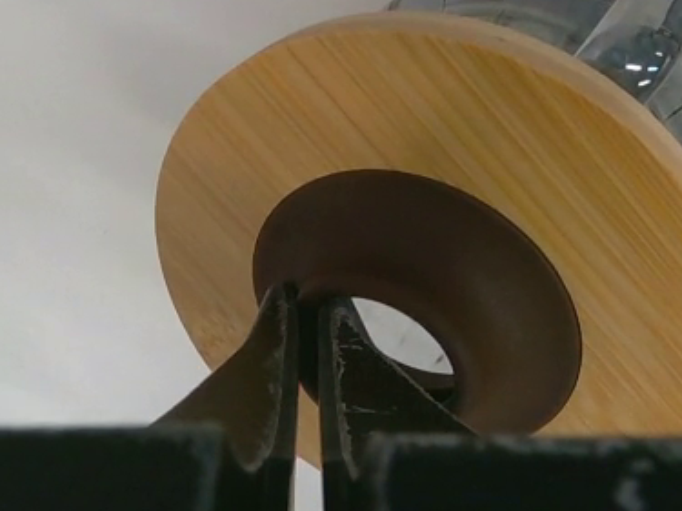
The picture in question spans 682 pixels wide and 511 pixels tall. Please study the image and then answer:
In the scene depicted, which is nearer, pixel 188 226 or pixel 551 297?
pixel 551 297

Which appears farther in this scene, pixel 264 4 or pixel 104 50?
pixel 104 50

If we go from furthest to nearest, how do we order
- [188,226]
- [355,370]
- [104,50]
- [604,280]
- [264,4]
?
[104,50], [264,4], [188,226], [604,280], [355,370]

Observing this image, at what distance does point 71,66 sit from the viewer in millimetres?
288

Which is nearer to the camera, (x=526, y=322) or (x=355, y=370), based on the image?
(x=355, y=370)

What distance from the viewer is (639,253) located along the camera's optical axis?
4.56 inches

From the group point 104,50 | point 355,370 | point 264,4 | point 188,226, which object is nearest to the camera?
point 355,370

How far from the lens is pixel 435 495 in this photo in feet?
0.111

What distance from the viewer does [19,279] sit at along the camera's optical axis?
395 mm

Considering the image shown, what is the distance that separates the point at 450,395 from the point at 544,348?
1.9 centimetres

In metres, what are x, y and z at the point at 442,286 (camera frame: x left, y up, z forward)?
(-0.018, -0.005, 0.124)

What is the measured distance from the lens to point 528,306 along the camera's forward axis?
0.125m

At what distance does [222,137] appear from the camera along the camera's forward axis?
13.5 cm

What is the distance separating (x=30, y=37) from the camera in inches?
11.37

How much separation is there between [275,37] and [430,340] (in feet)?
0.477

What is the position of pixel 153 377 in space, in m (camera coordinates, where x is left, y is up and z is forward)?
(0.103, -0.066, 0.391)

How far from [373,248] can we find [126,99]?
7.65 inches

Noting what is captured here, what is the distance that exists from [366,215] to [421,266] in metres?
0.013

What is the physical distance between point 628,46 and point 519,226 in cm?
4.0

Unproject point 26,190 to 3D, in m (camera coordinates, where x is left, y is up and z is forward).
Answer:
(0.156, 0.033, 0.347)

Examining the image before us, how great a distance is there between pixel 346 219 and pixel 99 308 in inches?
11.07

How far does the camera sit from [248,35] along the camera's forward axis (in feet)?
0.804

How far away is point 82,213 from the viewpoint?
0.339 metres
